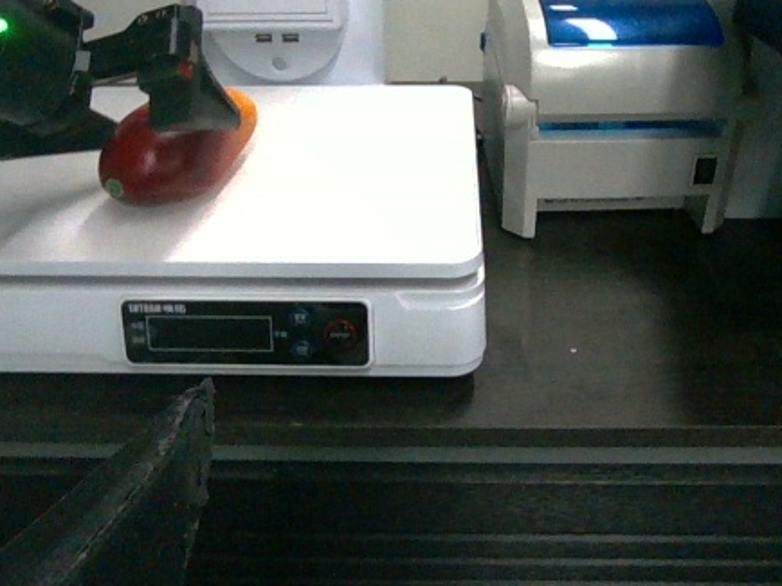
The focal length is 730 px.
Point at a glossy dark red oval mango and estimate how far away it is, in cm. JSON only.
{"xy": [146, 168], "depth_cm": 38.8}
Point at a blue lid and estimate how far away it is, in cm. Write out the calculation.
Position in the image: (671, 11)
Endpoints: (543, 11), (714, 11)
Size in pixels = 714 - 543 = 171 px
Real size ≈ 12.0 cm
Distance from the camera = focal length · real size / size in pixels = 730 · 12.0 / 171 = 51.2 cm
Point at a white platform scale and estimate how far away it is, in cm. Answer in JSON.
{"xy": [8, 267], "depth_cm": 37.7}
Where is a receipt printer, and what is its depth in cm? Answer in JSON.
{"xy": [611, 74], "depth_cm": 50.1}
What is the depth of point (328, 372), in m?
0.391
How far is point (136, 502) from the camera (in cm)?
7.7
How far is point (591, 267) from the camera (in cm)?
53.4
